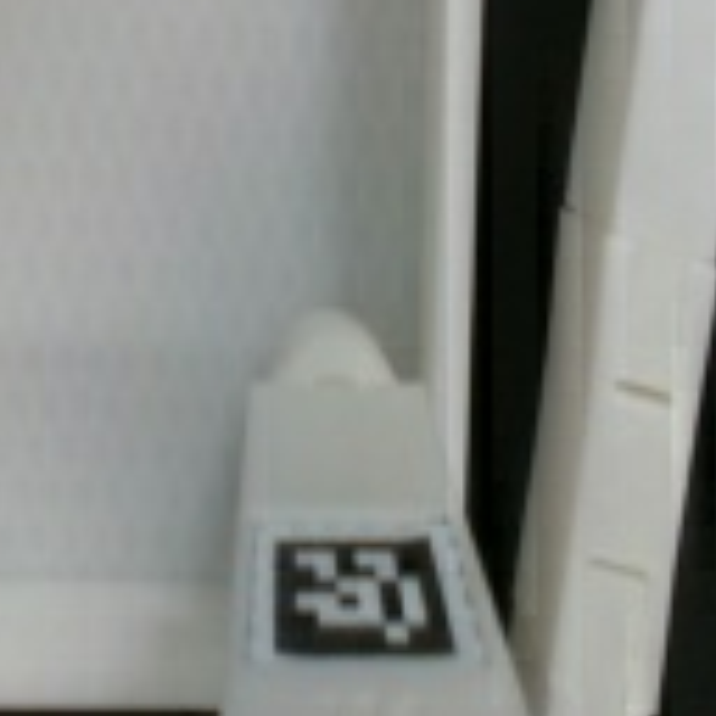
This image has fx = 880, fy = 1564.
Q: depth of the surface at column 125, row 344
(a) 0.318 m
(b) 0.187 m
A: b
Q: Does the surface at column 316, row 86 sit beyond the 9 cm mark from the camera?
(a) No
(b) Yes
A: b
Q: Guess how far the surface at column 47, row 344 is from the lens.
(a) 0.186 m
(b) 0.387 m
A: a
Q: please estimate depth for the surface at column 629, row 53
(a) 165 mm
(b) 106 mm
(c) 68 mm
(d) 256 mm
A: a
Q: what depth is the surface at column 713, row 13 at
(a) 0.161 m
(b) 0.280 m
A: a
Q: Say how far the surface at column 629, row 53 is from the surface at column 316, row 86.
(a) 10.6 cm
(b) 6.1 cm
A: b
